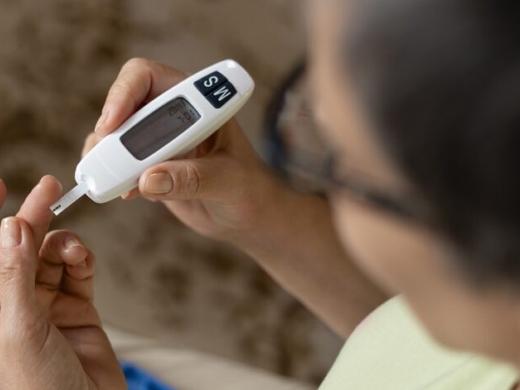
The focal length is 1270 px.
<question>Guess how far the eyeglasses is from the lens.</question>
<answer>62 centimeters.</answer>
